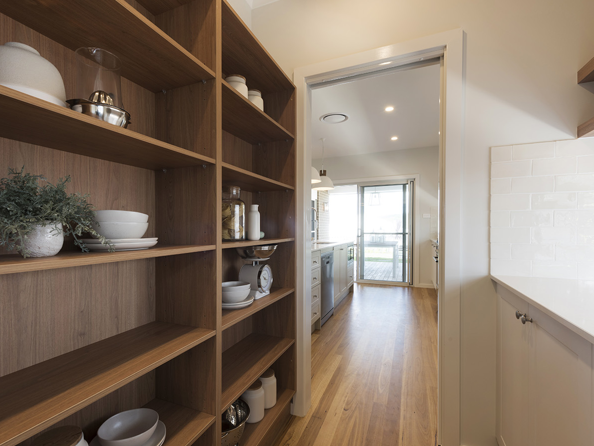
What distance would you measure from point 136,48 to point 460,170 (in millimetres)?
1589

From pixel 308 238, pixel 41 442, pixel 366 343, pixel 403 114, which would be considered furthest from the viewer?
pixel 403 114

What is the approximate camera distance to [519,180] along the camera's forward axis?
5.31 feet

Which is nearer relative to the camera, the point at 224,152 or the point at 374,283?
the point at 224,152

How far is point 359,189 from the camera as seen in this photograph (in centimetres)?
654

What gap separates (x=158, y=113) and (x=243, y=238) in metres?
0.71

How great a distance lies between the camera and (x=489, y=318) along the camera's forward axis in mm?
1649

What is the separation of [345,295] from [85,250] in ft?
15.5

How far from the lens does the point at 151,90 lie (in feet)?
4.02

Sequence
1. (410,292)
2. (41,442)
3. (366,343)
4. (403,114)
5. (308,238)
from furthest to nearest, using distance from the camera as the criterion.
(410,292), (403,114), (366,343), (308,238), (41,442)

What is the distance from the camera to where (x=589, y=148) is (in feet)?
5.05

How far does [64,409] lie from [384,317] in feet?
12.7

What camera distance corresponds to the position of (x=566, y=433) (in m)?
0.93

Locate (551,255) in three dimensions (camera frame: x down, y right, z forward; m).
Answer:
(0.16, 1.23, 1.59)

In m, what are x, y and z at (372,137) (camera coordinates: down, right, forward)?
(-1.42, 1.21, 5.15)

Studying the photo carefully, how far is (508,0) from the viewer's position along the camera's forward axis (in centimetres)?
162

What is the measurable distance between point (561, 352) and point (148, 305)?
1.44 m

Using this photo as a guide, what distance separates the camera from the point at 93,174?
995mm

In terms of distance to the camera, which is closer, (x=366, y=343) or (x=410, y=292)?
(x=366, y=343)

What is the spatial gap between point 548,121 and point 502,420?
146 centimetres

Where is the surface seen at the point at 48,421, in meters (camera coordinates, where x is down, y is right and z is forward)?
(0.43, -0.55, 0.61)

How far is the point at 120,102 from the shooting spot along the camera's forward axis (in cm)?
93

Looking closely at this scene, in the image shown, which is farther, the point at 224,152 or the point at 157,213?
the point at 224,152
